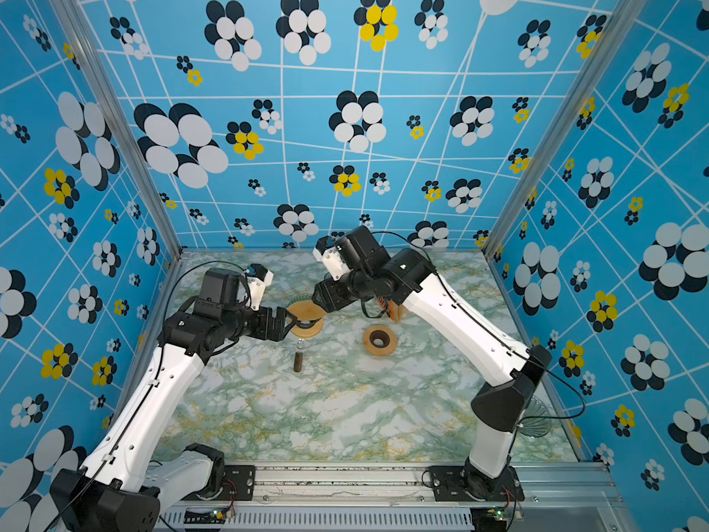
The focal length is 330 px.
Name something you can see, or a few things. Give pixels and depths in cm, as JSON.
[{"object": "glass server with wooden handle", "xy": [298, 356], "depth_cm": 87.6}]
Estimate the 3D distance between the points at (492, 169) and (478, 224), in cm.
22.5
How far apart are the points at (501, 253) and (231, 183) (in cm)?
99.3
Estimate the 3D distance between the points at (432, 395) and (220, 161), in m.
0.912
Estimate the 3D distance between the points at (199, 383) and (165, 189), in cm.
62.3
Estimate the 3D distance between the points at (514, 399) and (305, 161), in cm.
82.4
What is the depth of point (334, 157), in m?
0.992
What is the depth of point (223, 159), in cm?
99.2
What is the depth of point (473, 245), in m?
1.246
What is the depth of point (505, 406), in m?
0.461
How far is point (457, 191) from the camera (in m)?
1.075
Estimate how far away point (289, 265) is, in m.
1.183
